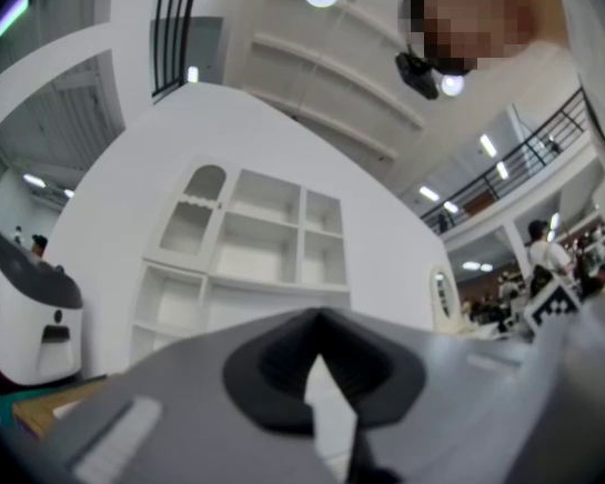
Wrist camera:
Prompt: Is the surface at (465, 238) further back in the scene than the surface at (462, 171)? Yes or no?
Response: No.

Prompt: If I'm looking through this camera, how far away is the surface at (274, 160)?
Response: 4.3 feet from the camera.

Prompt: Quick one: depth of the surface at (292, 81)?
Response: Its depth is about 10.7 feet.

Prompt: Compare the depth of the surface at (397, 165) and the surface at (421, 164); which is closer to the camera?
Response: I'd say the surface at (421, 164).

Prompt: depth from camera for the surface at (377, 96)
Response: About 10.9 feet.

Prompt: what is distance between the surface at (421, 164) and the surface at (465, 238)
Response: They're about 9.7 feet apart.

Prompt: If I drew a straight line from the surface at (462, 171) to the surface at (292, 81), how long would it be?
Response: Straight line: 21.5 feet.

